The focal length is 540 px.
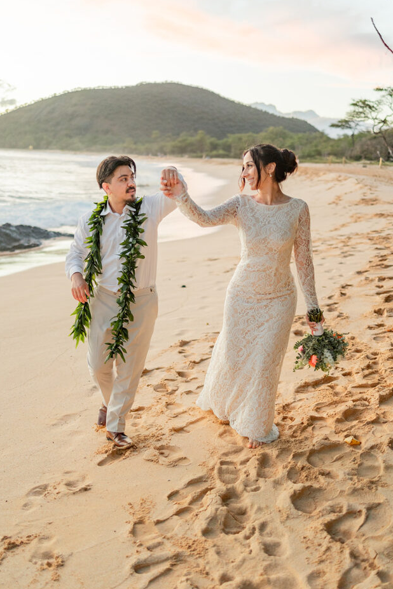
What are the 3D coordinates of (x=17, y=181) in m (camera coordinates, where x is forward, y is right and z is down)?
(31.21, -10.31, -6.53)

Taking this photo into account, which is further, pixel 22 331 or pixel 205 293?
pixel 205 293

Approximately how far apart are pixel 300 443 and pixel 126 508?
1145 millimetres

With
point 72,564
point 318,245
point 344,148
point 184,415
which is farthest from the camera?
point 344,148

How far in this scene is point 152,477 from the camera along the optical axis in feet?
10.5

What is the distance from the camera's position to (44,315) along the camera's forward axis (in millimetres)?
6432

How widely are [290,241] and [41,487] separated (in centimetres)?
209

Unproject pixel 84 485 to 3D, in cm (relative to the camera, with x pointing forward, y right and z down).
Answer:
(316, -65, 111)

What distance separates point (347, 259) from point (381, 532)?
5820 millimetres

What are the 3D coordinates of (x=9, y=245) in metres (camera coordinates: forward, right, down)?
(11.47, -3.95, -1.04)

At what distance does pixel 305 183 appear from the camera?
24.8 metres

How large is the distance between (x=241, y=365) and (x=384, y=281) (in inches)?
145

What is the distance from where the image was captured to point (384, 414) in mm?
3568

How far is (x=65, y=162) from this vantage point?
6156cm

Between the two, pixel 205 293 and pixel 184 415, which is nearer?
pixel 184 415

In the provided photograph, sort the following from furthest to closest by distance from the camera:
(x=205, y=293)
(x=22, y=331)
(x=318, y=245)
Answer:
(x=318, y=245) → (x=205, y=293) → (x=22, y=331)

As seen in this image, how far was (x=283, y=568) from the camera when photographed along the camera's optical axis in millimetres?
2452

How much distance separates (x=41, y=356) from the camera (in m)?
5.17

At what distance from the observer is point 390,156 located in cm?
4174

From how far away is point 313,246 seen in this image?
370 inches

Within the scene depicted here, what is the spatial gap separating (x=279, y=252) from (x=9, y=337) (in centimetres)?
348

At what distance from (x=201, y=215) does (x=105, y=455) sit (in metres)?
1.63

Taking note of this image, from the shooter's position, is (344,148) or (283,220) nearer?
(283,220)
